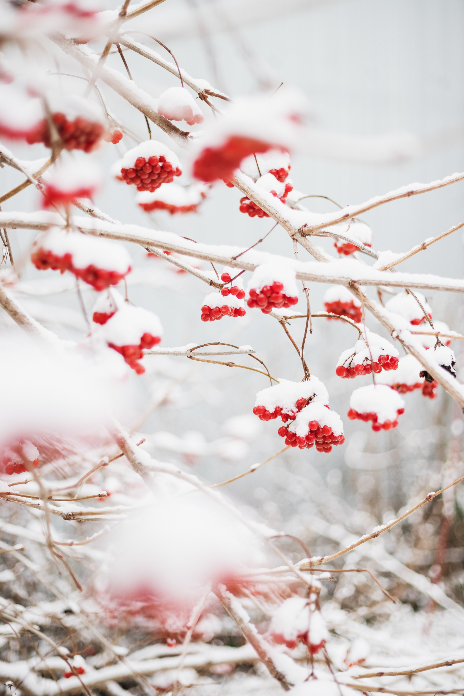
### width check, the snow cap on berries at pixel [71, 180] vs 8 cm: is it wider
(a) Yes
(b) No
b

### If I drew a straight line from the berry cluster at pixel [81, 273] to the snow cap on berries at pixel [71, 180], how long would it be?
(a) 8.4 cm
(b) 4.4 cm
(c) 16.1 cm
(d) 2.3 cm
a

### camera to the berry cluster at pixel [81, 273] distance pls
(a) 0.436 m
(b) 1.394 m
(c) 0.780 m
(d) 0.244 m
a

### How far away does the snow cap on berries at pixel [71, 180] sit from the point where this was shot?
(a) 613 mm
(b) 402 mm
b

